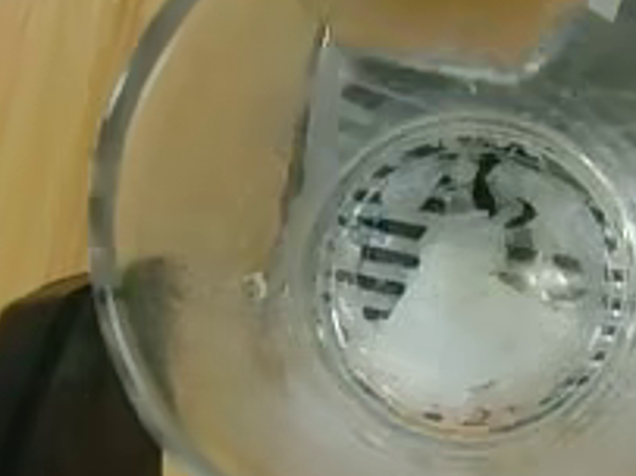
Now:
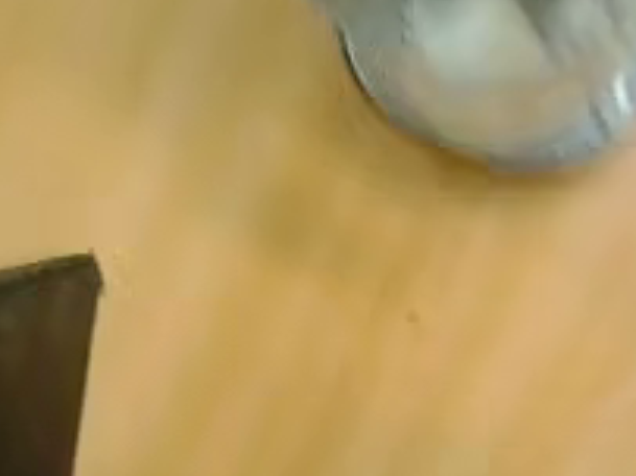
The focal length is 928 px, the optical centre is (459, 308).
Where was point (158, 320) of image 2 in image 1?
out of view
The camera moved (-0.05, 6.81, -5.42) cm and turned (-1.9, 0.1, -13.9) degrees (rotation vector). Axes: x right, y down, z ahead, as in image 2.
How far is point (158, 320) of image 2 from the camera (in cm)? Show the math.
In image 1: out of view, so can't triangulate
Estimated depth ~ 26.4 cm
